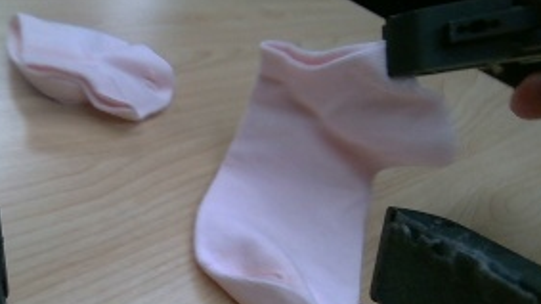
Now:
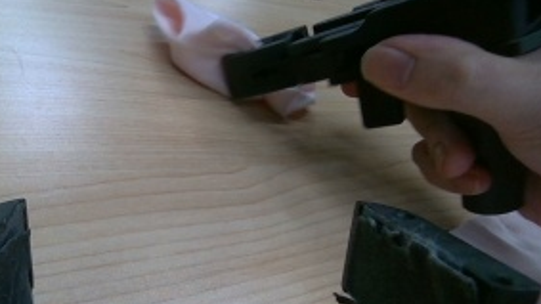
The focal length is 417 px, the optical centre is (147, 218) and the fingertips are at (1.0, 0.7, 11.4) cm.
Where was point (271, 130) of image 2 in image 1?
[113, 129]
